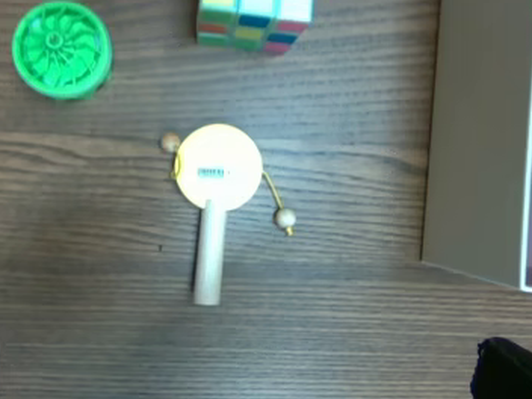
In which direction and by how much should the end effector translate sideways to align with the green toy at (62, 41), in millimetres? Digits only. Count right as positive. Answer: -93
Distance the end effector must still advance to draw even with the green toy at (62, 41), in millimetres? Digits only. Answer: 195
